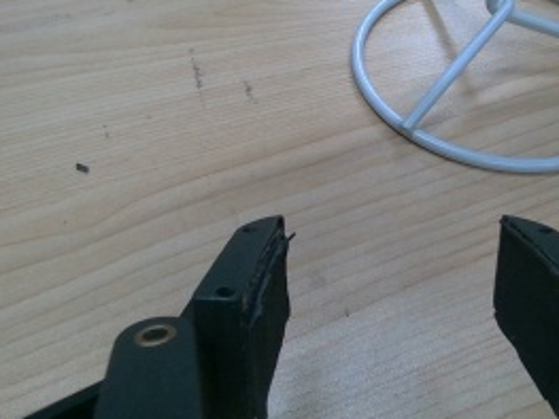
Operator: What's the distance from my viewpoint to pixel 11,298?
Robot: Roughly 170 mm.
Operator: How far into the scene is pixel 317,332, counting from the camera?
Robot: Roughly 148 mm.
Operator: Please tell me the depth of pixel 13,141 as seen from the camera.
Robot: Roughly 214 mm.
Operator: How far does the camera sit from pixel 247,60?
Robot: Roughly 229 mm.
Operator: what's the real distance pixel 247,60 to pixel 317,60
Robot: Roughly 34 mm.
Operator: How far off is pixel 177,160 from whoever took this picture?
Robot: Roughly 198 mm.
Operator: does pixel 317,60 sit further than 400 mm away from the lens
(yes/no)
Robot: No.
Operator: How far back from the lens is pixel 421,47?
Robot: Roughly 222 mm.
